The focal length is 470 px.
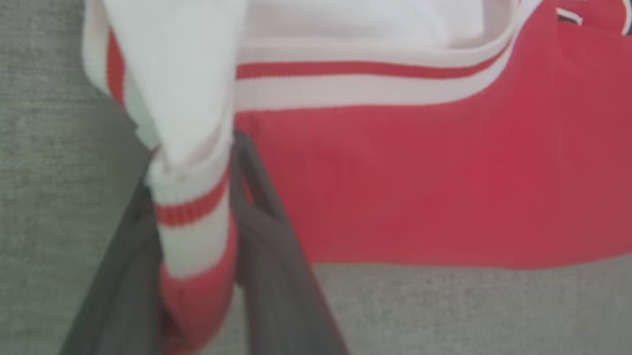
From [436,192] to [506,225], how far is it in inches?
1.46

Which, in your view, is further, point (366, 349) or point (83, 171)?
point (366, 349)

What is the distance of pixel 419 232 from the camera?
0.158m

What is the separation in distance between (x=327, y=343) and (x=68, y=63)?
0.079m

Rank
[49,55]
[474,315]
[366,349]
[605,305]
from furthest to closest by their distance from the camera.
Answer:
[605,305] → [474,315] → [366,349] → [49,55]

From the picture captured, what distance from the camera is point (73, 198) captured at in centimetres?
9.9

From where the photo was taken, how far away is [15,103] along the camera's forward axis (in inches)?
3.57

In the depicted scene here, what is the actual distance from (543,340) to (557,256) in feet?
0.106

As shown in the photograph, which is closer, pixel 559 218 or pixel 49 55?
pixel 49 55

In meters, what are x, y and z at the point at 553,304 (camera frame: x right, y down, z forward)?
(0.090, 0.047, 0.204)

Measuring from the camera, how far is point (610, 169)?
213 mm

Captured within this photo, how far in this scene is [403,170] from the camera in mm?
147

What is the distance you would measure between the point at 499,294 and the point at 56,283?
0.486ft

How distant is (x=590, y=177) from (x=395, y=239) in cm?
9.9

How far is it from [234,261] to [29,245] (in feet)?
0.173

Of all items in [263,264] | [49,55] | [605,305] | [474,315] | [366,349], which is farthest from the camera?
[605,305]

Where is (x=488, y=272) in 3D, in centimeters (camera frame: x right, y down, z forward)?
(5.8, 3.2, 18.0)

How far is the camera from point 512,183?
0.179 m

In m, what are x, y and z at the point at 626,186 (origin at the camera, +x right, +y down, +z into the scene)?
(0.129, 0.002, 0.222)

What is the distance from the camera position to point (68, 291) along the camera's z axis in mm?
101

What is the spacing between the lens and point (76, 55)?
0.318 ft

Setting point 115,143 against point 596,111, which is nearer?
point 115,143

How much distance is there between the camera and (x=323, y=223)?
0.436 feet
